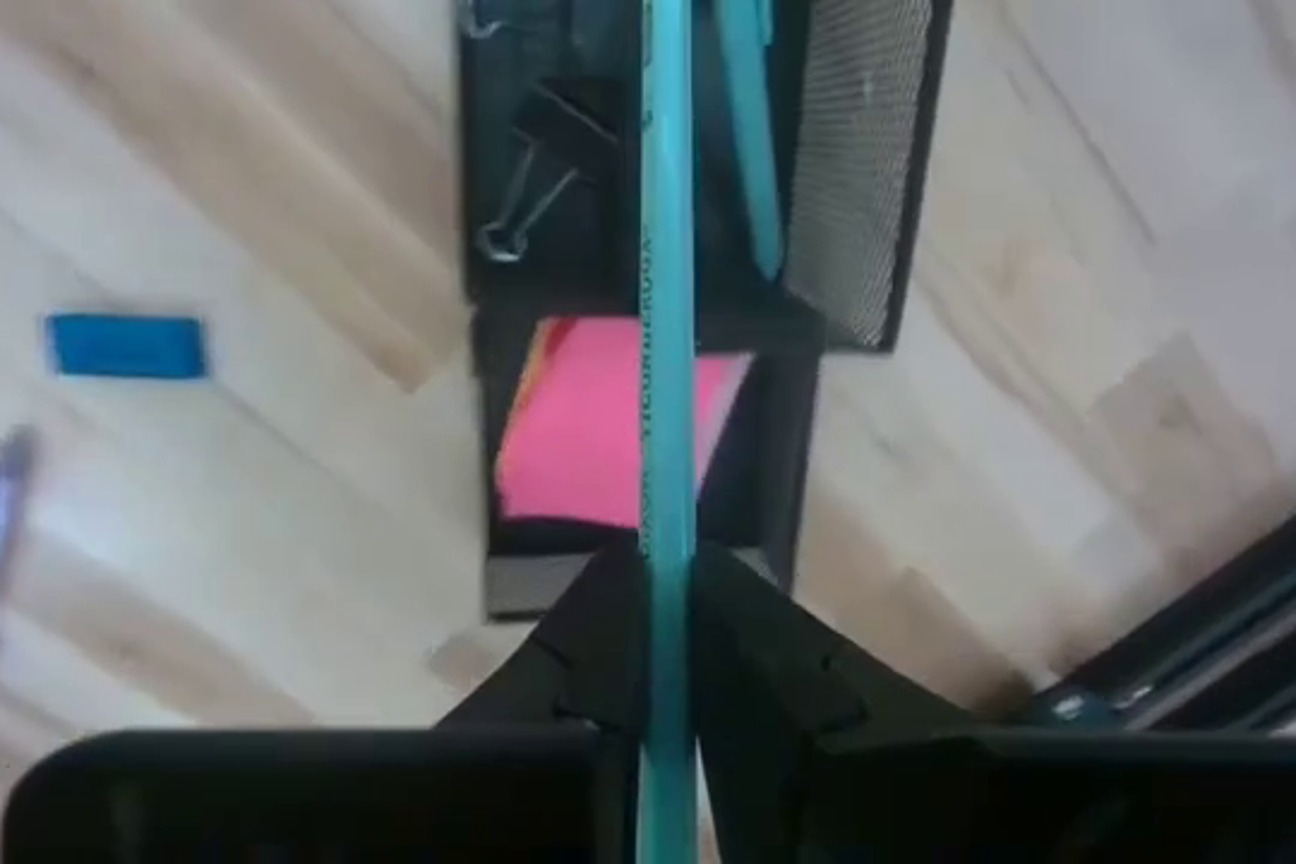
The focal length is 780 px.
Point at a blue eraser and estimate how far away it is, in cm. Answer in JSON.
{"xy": [114, 346], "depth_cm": 26.4}
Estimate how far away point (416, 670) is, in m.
0.33
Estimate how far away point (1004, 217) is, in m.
0.27
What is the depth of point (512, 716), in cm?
6.1
